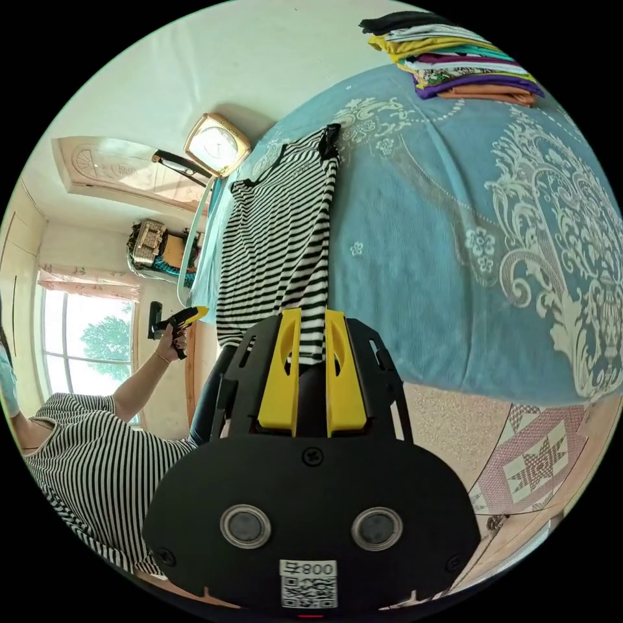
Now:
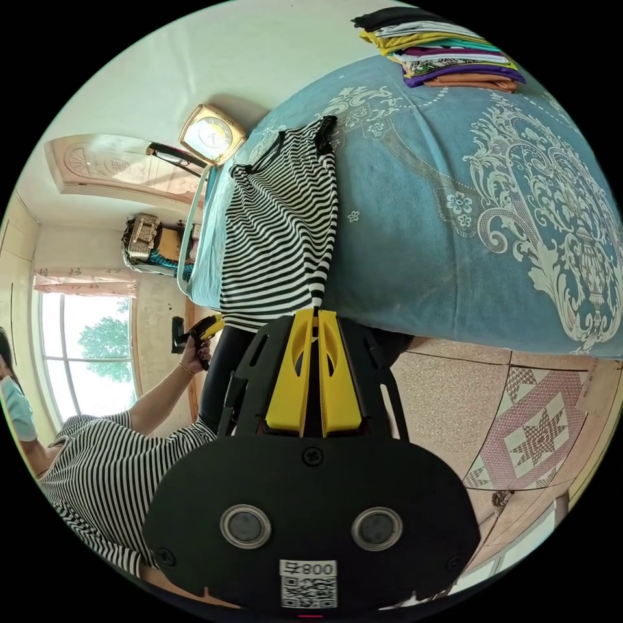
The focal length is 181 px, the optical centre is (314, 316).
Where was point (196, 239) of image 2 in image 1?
[199, 249]
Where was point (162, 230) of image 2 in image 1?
[168, 237]
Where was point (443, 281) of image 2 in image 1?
[454, 338]
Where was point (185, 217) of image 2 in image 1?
[189, 226]
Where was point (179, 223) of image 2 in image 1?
[185, 231]
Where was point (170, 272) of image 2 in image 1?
[173, 280]
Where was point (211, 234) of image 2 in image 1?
[213, 248]
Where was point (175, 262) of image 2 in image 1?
[178, 270]
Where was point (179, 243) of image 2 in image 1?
[183, 251]
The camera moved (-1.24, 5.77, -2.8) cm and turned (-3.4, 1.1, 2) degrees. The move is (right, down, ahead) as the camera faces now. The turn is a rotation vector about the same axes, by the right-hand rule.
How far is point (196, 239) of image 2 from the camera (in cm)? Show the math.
Same point in image 1: (199, 249)
Lens distortion: too large to triangulate
Estimated depth ≈ 210.8 cm
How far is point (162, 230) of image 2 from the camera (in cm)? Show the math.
Same point in image 1: (168, 237)
Lens distortion: too large to triangulate
Estimated depth ≈ 181.7 cm
